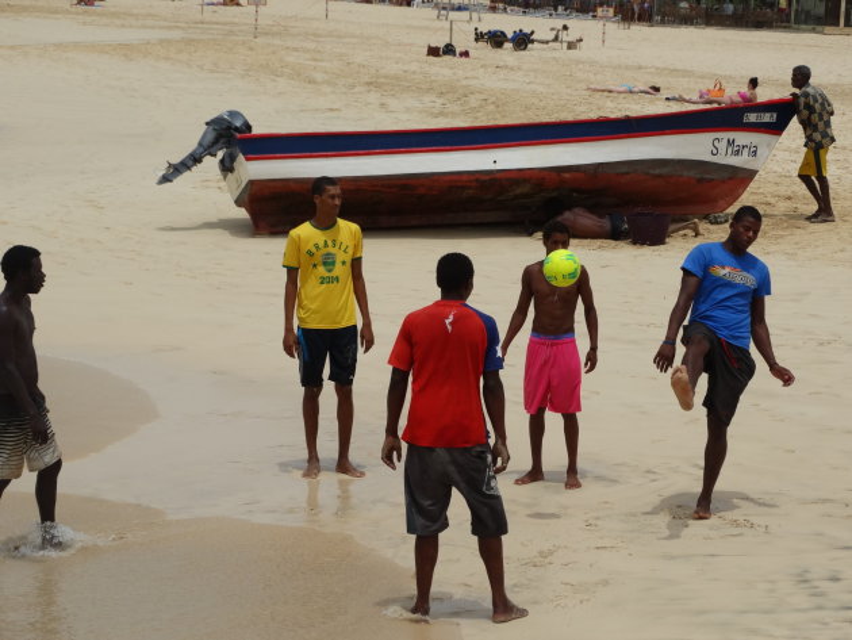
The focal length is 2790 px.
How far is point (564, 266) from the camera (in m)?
14.445
